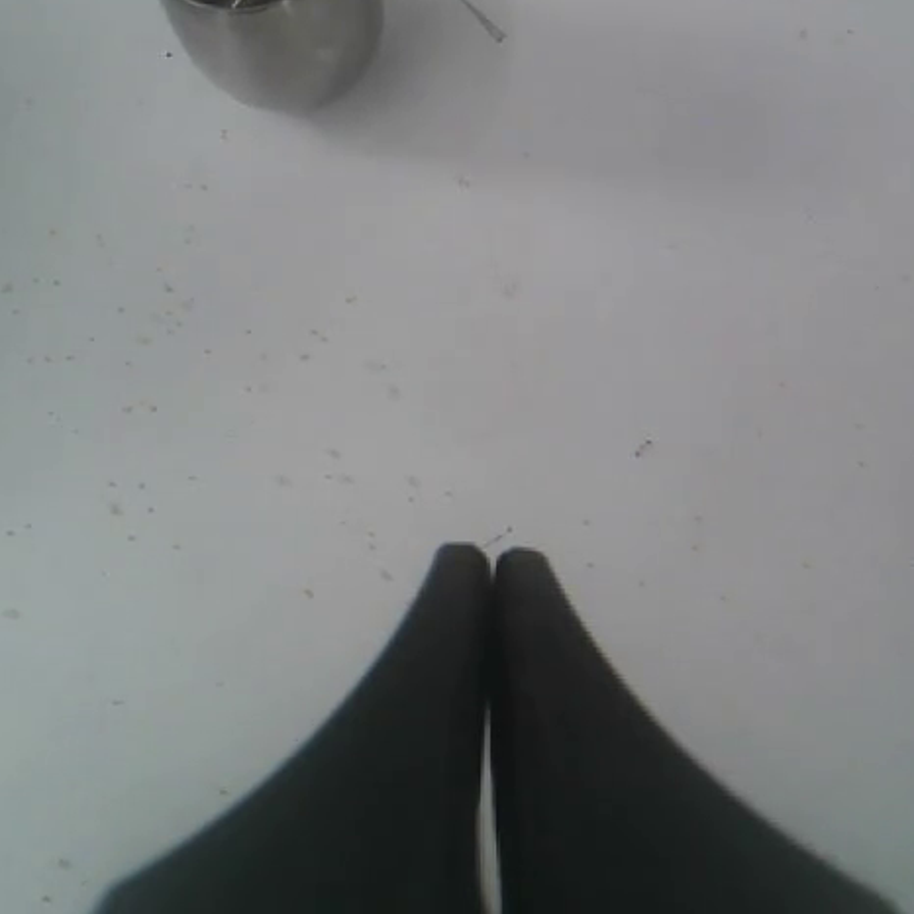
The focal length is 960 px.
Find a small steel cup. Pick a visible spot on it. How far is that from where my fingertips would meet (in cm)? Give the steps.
Where the fingertips would meet: pixel (495, 663), depth: about 12.0 cm
Small steel cup: pixel (281, 40), depth: about 34.0 cm
Forward = object depth - fingertip depth = 34.0 - 12.0 = 22.0 cm
Right of the fingertips: about -7.6 cm
Down from the fingertips: about -16.0 cm
Total distance = sqrt(forward^2 + right^2 + down^2) = sqrt(22.0^2 + (-7.6)^2 + (-16.0)^2) = 28.2 cm
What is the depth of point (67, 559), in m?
0.37
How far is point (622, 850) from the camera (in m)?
0.06
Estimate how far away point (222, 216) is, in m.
0.40
